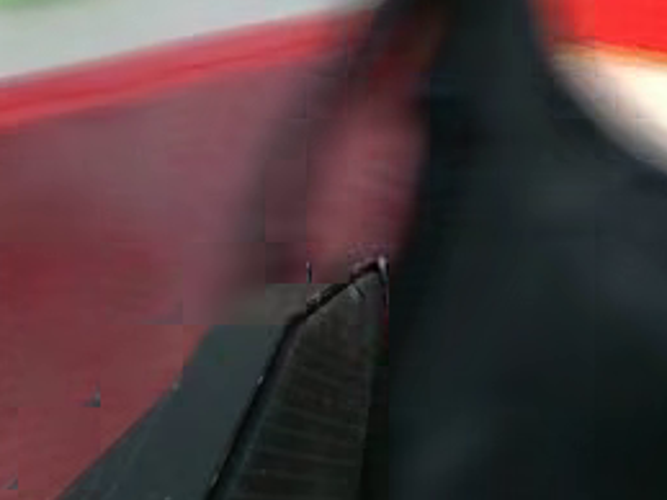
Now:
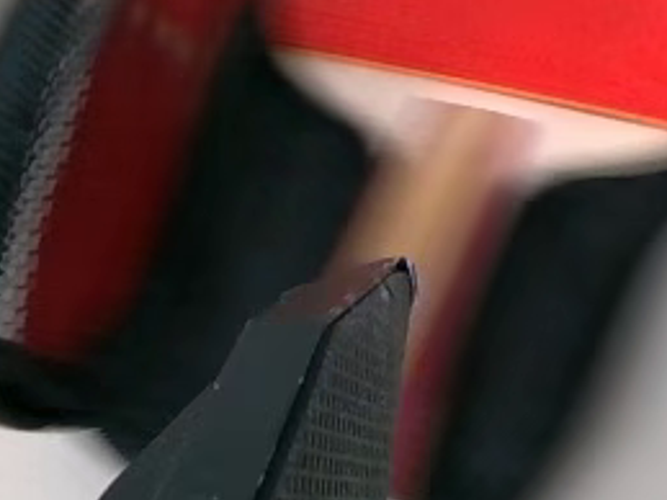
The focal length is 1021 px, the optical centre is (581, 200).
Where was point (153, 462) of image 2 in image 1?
on the gripper
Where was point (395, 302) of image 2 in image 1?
on the gripper
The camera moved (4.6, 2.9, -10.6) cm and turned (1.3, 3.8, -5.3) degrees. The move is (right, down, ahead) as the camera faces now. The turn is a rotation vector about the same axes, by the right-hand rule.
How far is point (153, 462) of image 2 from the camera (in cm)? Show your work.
Same point in image 1: it moves with the camera, so can't triangulate
Depth by eye ≈ 6.7 cm
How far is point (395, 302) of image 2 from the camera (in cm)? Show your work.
Same point in image 1: it moves with the camera, so can't triangulate
Depth by eye ≈ 10.0 cm
